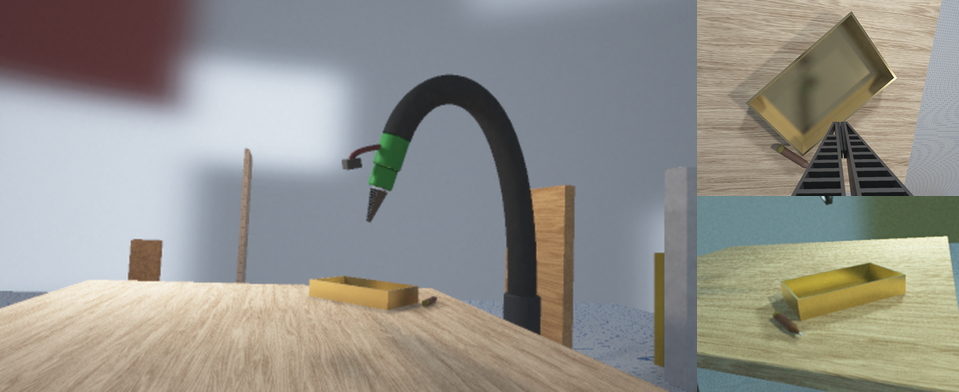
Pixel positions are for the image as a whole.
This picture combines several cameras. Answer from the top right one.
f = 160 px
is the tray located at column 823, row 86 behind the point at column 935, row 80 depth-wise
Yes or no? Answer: no
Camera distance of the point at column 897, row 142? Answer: about 0.367 metres
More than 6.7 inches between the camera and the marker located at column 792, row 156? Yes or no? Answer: yes
